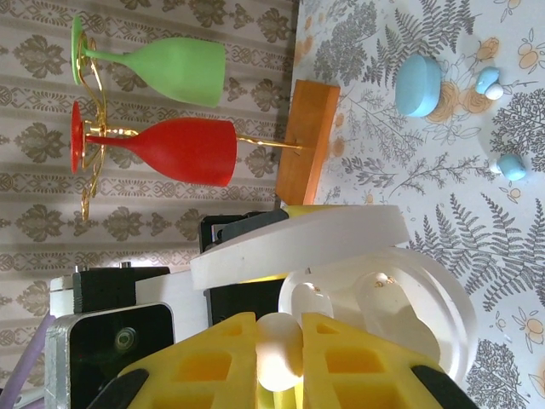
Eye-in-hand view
**Question:** What's the camera's distance to the spot at x=473, y=224, in millimeters? Reply in plain English.
**Answer:** Around 291 mm.

**Question:** How much distance lies between the spot at x=101, y=230 and the spot at x=286, y=76, point to point, in millimeters? Reply in plain English.
**Answer:** That's roughly 491 mm.

**Question:** What's farther from the viewpoint: the spot at x=434, y=120 or the spot at x=46, y=153? Reply in plain English.
**Answer:** The spot at x=46, y=153 is the more distant one.

**Question:** What's the range from the camera to the spot at x=503, y=378, in millimeters? Reply in plain English.
**Answer:** The spot at x=503, y=378 sits about 263 mm away.

**Question:** Is the spot at x=286, y=76 more remote from the camera than the spot at x=105, y=68?
**Answer:** Yes.

**Question:** In this picture, how far from the camera is the spot at x=101, y=230, in millimeters? Reply in plain English.
**Answer:** Maybe 629 mm.

**Question:** Can you estimate how far the spot at x=105, y=68 is from the spot at x=473, y=224, in millimeters? Reply in plain English.
**Answer:** It's about 620 mm.

